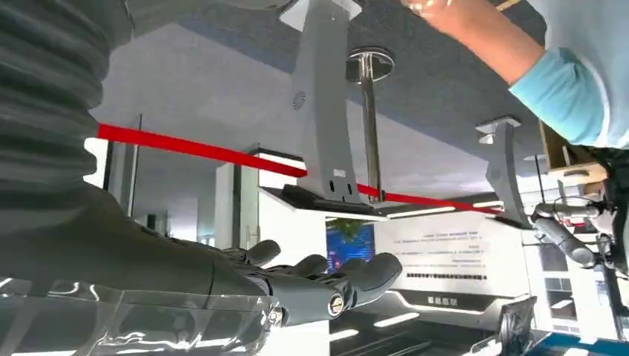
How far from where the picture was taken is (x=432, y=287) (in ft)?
24.503

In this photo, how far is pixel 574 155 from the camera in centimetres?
189.8

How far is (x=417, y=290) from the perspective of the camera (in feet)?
25.204

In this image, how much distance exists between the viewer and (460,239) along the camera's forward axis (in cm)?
720.1

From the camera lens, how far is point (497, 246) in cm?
677.7

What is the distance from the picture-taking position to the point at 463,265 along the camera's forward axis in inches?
280.47

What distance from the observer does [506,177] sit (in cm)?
291.4

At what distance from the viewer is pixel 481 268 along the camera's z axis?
22.676 feet
